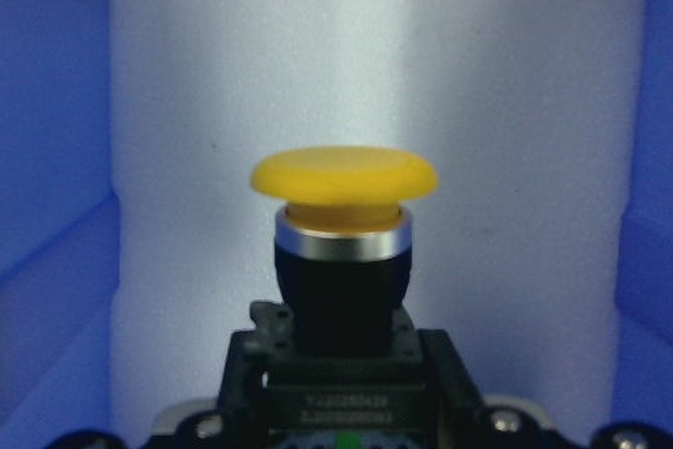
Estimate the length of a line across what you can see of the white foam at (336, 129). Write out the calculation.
Actual span ≈ 17.7 cm
Opposite edges: (113, 129), (631, 129)
Apparent span = 631 - 113 = 518 px
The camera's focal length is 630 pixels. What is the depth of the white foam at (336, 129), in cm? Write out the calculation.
Depth = focal length · actual span / apparent span = 630 · 17.7 / 518 = 21.5 cm
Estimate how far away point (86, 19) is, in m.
0.190
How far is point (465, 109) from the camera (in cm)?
21.6
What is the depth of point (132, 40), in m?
0.214
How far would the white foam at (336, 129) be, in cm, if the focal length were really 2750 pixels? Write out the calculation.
Depth = focal length · actual span / apparent span = 2750 · 17.7 / 518 = 94.0 cm
